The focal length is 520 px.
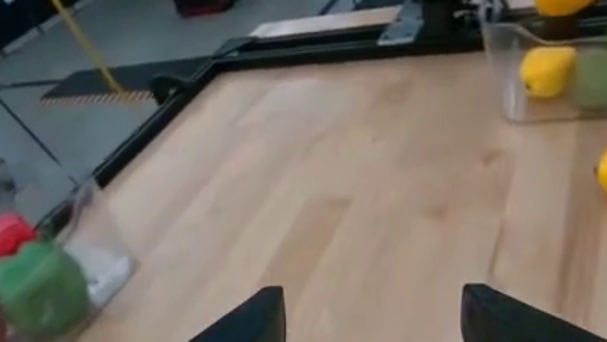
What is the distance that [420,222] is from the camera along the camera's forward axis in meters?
0.447

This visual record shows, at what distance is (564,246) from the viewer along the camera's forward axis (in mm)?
378

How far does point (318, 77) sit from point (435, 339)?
47.9 centimetres

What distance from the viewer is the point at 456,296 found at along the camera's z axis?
0.372 metres

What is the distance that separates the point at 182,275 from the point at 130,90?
319.9 centimetres

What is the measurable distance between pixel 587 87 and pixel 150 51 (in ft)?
12.829

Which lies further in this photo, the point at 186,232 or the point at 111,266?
the point at 186,232

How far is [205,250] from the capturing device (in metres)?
0.509

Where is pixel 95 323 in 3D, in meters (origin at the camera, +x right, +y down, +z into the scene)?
(-0.191, 0.140, 0.470)

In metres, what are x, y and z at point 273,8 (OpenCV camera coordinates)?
(-0.215, -1.205, 4.028)

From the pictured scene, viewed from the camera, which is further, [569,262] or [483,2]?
[483,2]

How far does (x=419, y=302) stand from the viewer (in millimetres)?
376

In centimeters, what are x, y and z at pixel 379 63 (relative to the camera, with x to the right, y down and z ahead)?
(10.6, -14.8, 73.3)

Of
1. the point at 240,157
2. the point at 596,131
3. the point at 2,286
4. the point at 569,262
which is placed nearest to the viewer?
the point at 569,262

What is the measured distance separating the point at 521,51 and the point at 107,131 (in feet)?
9.307

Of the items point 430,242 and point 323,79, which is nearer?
point 430,242

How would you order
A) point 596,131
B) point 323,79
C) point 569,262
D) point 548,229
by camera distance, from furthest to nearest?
point 323,79 > point 596,131 > point 548,229 > point 569,262

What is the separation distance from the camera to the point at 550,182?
1.441ft

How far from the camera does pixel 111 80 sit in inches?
141.61

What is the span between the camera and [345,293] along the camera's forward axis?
1.337ft

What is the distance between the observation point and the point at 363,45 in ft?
2.464

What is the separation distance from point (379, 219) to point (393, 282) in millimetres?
78

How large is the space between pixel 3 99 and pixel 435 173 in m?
4.390
